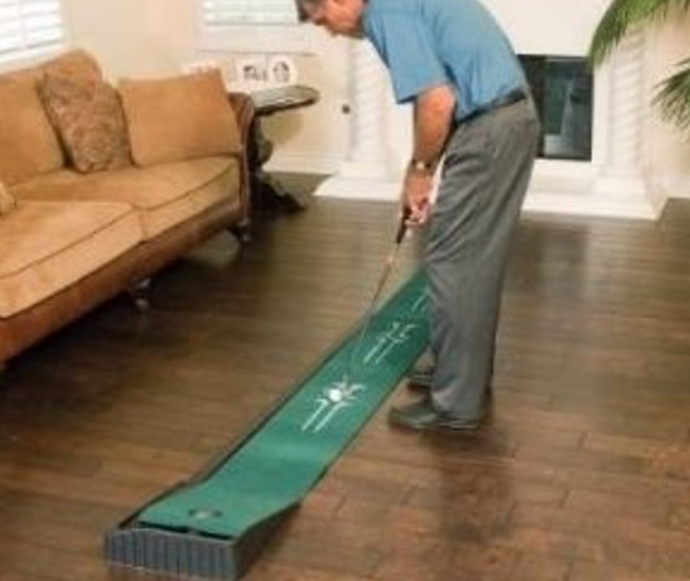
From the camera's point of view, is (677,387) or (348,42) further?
(348,42)

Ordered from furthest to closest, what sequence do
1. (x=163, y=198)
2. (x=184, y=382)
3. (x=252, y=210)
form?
(x=252, y=210), (x=163, y=198), (x=184, y=382)

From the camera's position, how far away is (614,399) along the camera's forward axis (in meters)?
3.58

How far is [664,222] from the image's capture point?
18.0 feet

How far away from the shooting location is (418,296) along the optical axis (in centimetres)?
447

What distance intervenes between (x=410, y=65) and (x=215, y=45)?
3667mm

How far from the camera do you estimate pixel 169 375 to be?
151 inches

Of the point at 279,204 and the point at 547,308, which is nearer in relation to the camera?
the point at 547,308

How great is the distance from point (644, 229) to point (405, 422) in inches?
94.7

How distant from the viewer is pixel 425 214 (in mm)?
3316

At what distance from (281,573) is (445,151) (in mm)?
1251

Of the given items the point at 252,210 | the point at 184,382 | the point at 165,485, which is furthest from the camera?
the point at 252,210

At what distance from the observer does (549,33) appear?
18.8ft

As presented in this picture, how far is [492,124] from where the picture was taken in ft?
10.4

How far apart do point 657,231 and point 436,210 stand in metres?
2.44

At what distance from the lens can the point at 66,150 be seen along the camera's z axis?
16.0ft

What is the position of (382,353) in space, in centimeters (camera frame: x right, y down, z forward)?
(13, 22, 395)

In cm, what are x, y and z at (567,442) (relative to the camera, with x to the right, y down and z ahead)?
(64, 44, 330)

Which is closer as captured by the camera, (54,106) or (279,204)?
(54,106)

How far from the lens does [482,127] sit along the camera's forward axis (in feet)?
10.4

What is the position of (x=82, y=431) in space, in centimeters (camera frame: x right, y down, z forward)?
(-79, 43, 344)

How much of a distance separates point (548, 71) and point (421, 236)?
1391 millimetres

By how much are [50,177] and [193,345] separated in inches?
44.8
